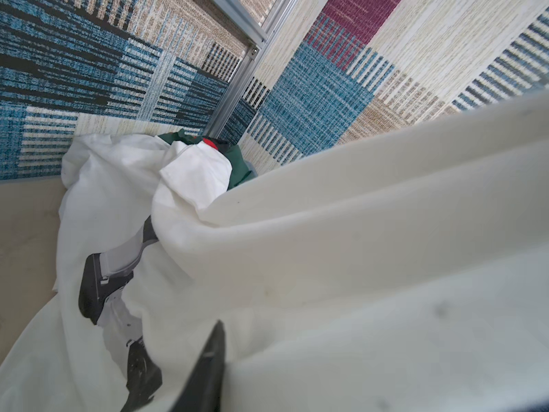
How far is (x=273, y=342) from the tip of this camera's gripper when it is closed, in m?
0.025

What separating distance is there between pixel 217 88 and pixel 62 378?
595 millimetres

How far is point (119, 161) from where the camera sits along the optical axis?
293 mm

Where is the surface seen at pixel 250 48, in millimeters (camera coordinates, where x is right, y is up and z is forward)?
(-63, 373, 571)

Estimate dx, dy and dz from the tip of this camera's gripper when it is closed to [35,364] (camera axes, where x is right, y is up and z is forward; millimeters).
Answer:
(-233, -104, 119)

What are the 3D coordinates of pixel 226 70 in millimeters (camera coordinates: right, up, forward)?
(-125, 324, 568)

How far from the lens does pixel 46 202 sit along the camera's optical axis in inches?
12.69

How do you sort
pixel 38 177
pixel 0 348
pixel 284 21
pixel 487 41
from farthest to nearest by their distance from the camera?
1. pixel 284 21
2. pixel 487 41
3. pixel 38 177
4. pixel 0 348

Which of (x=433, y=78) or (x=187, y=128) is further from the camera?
(x=187, y=128)

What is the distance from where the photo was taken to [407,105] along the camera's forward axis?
0.516 m

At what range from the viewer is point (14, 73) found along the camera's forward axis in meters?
0.259

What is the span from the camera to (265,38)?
0.553 m

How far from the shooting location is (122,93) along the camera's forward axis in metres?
0.395

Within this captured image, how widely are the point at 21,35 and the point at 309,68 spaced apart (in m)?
0.521

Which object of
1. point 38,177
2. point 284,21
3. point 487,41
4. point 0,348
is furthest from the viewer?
point 284,21

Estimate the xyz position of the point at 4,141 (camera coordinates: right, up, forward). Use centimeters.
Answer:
(-39.7, 8.9, 29.4)

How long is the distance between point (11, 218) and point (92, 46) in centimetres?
25.7

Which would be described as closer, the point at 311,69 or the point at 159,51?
the point at 159,51

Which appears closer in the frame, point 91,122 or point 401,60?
point 91,122

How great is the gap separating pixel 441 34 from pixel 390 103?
13.2 cm

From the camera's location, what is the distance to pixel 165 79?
0.452 metres

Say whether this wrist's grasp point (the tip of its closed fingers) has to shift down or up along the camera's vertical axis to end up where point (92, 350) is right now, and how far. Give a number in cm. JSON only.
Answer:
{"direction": "down", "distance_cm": 10.7}

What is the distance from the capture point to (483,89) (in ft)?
1.548

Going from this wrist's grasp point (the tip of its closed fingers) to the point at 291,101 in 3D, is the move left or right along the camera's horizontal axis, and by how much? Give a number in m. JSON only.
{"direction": "right", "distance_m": 0.050}

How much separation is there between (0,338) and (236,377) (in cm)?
31.2

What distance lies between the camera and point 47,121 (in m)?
0.323

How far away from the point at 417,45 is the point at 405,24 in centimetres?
4.7
